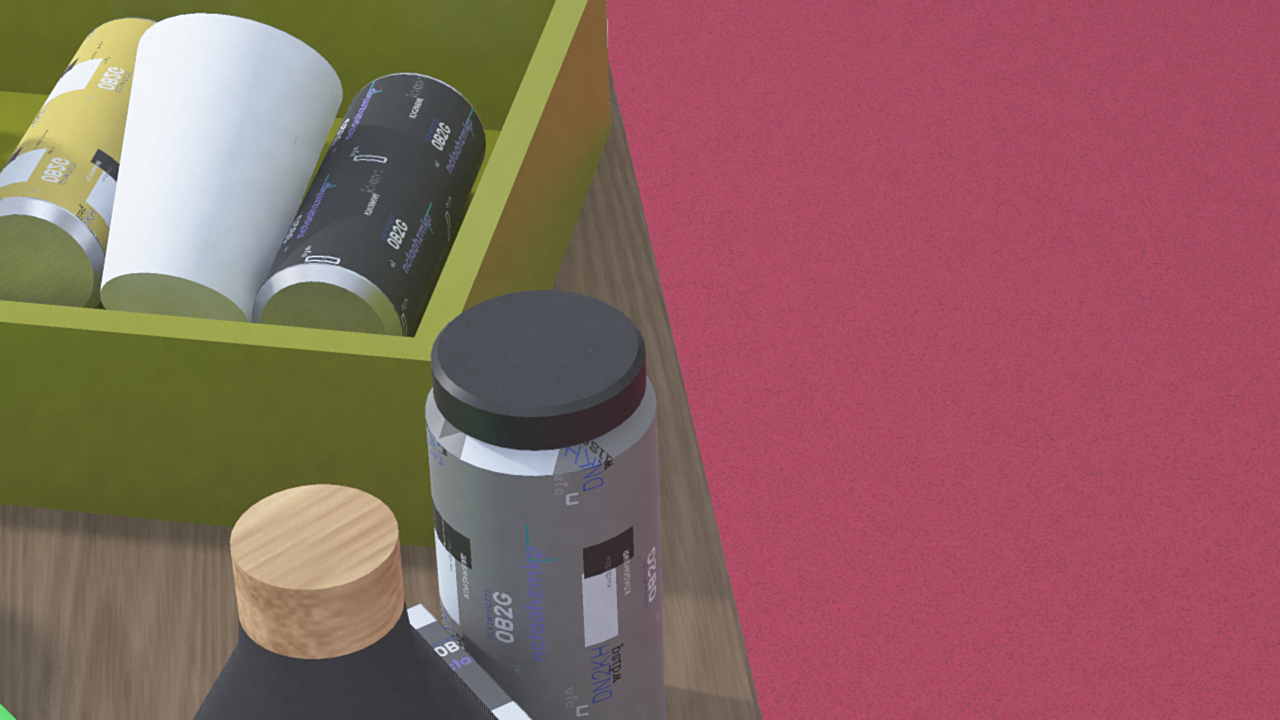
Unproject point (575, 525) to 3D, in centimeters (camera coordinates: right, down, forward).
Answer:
(-1.8, 4.6, 93.0)

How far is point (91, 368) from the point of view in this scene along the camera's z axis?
42.41 inches

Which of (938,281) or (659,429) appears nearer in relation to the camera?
(659,429)

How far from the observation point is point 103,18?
130.0 centimetres

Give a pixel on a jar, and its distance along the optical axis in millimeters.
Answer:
(550, 503), 924 millimeters

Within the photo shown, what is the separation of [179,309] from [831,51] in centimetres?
163.4

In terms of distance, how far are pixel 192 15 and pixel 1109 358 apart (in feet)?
4.312

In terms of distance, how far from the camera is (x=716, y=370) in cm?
237.9

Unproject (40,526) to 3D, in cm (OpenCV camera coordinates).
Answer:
(-19.7, 5.5, 110.8)

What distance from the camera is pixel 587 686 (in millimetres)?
965

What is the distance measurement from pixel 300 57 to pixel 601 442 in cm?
29.3

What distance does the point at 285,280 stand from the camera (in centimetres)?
113.2

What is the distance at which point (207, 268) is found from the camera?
1.129m

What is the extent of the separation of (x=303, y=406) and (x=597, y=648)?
16.1 cm

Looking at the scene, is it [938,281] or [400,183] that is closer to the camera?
[400,183]

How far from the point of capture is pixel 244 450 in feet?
3.560

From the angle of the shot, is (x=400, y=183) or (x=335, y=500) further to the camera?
(x=400, y=183)

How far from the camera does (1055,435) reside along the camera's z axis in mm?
2307
